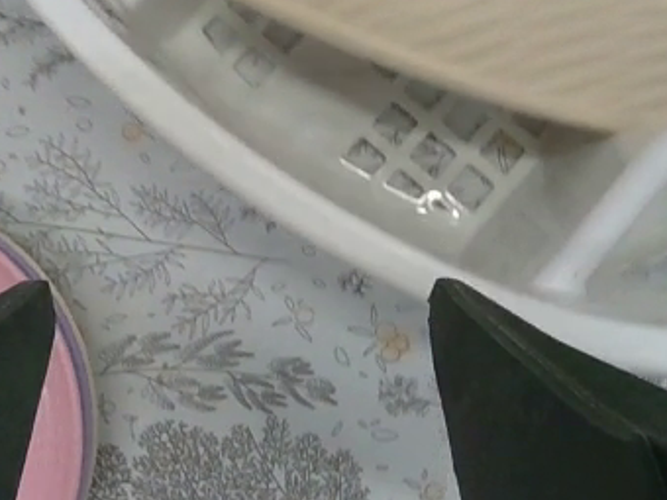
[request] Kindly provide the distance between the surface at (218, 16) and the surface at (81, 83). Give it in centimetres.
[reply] About 7.2 centimeters.
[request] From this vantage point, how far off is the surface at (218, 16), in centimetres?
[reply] About 34.8 centimeters.
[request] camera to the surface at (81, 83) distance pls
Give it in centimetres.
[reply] About 34.7 centimeters.
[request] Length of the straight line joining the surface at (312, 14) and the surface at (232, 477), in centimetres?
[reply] About 20.1 centimeters.
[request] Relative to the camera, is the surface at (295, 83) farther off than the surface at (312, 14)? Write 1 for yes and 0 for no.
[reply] 1
